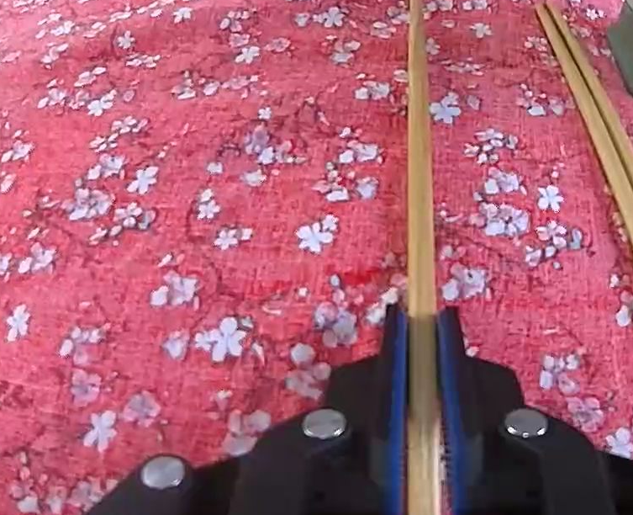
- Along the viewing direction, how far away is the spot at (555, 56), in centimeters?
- 18.9 centimeters
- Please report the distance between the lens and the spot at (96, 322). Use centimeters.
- 13.4 centimeters
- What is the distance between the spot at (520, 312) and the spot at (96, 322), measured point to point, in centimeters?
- 11.5 centimeters
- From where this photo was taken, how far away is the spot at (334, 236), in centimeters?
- 14.5 centimeters
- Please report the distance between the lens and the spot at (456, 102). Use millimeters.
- 173 millimeters
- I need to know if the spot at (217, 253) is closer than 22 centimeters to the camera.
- yep
